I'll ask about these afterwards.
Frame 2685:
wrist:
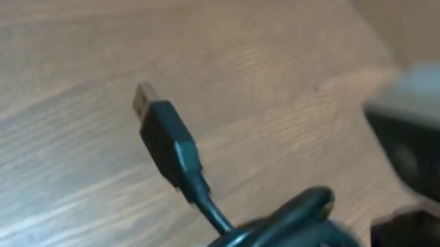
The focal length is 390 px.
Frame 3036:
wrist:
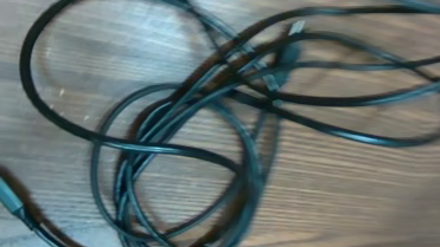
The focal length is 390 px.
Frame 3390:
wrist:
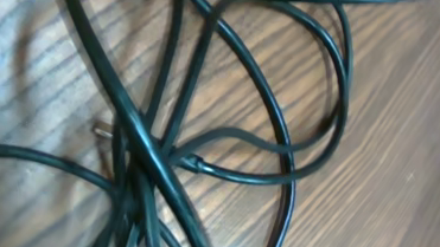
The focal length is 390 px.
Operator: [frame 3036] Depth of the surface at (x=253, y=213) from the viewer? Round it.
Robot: Approx. 25 centimeters
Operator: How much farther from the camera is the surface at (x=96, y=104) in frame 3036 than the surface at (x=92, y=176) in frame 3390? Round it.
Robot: 8 centimeters
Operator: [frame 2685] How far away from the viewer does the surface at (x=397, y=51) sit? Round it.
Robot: Approx. 78 centimeters
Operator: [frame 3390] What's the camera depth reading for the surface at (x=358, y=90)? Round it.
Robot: Approx. 24 centimeters
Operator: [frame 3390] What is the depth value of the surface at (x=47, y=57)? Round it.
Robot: Approx. 14 centimeters
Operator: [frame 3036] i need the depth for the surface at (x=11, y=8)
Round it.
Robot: Approx. 20 centimeters
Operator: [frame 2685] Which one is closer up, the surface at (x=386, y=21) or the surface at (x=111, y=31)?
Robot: The surface at (x=111, y=31)
